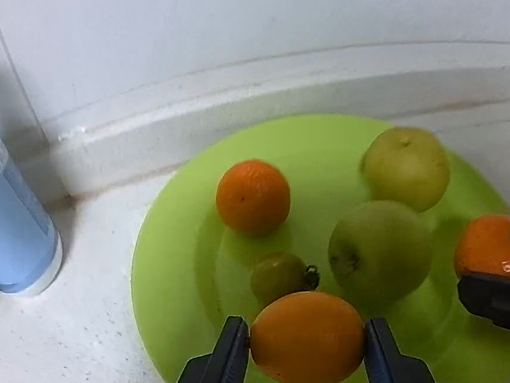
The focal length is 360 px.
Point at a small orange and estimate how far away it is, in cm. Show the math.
Position in the image: (251, 199)
Opposite edges: (217, 185), (289, 209)
Apparent size = √((289 - 217)² + (209 - 185)²) = 76 px
Actual size ≈ 4.0 cm
Depth = focal length · actual size / apparent size = 360 · 4.0 / 76 = 18.9 cm
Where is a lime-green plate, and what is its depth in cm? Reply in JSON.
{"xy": [192, 266], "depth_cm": 18.5}
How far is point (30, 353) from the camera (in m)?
0.161
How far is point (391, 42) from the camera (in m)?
0.250
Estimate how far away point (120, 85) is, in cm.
20.2
